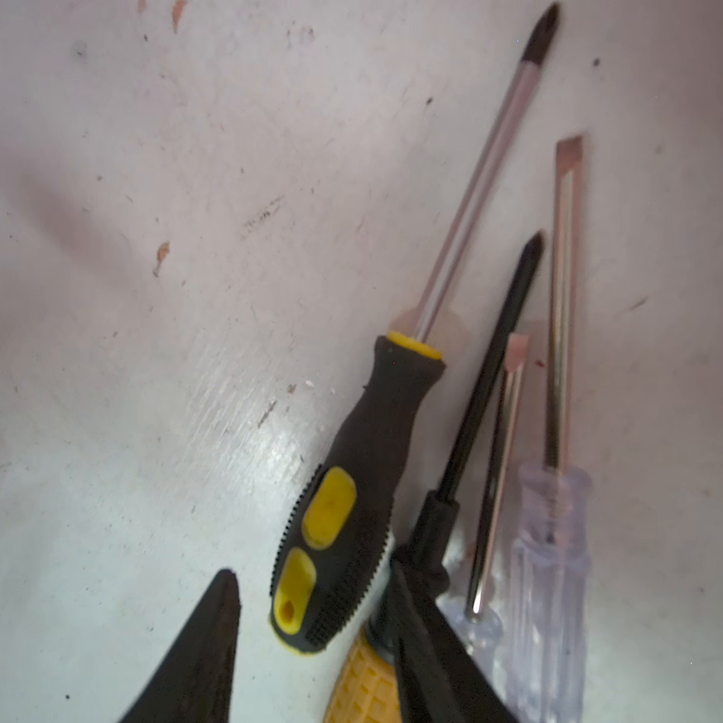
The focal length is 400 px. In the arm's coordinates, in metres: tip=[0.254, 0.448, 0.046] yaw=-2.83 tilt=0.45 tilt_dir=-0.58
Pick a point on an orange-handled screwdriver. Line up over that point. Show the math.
Orange-handled screwdriver: pixel (361, 689)
Spot straight below the gripper: (308, 579)
Offset right in the image ≈ 0.012 m
Offset up in the image ≈ -0.033 m
Image right, in the arm's axes = (cos(yaw), sin(yaw)) = (cos(-2.83), sin(-2.83)) = (-0.952, -0.307)
Image up, in the arm's axes = (-sin(yaw), cos(yaw)) = (0.307, -0.952)
Move = offset right * image right + offset up * image up = 0.012 * (-0.952, -0.307) + (-0.033) * (0.307, -0.952) = (-0.022, 0.028) m
Target = tip + move = (0.254, 0.448) + (-0.022, 0.028) = (0.232, 0.476) m
Distance to move = sqrt((-0.022)^2 + 0.028^2) = 0.036 m
Already lined up (within 0.02 m)? 0.036 >= 0.02, so no
